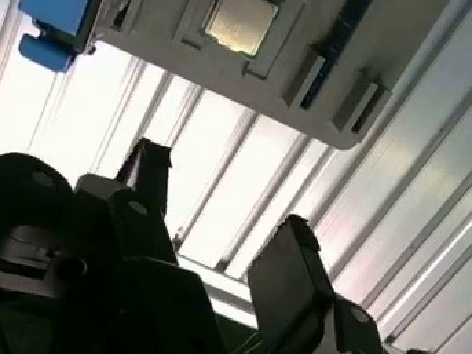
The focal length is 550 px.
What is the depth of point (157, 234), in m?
0.109
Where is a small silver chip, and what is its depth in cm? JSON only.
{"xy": [242, 15], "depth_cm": 30.7}
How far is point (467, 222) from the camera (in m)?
0.396
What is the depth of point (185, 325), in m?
0.086
